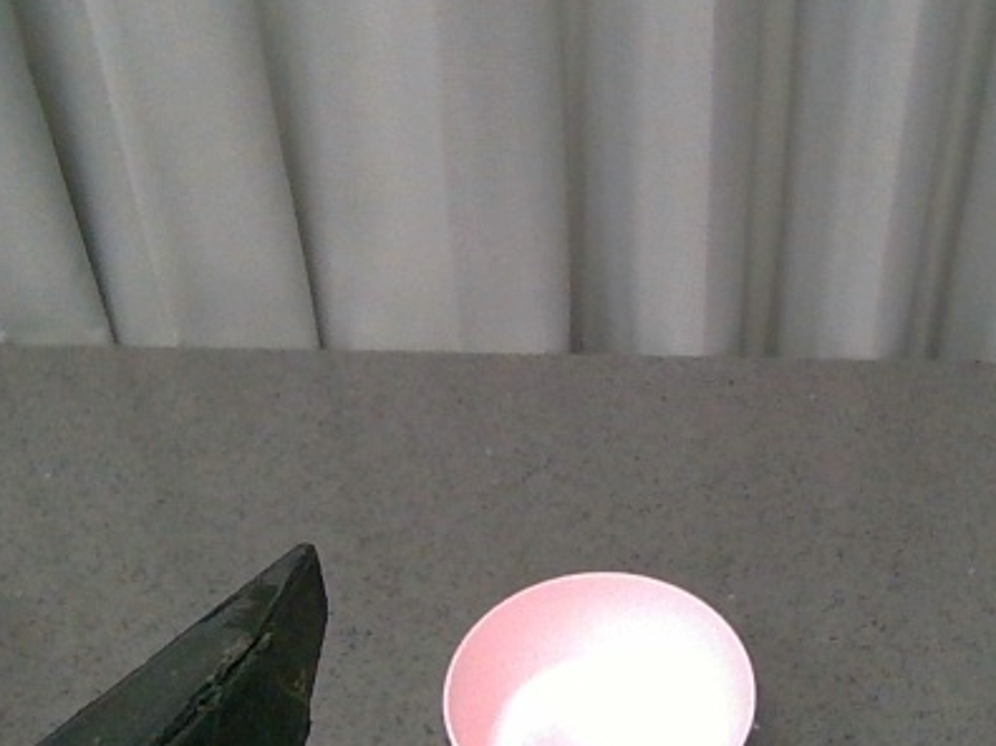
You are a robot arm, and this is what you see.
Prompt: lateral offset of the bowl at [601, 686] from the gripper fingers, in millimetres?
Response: I'd say 23 mm left.

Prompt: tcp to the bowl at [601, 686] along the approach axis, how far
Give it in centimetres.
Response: 23.3 cm along the approach axis.

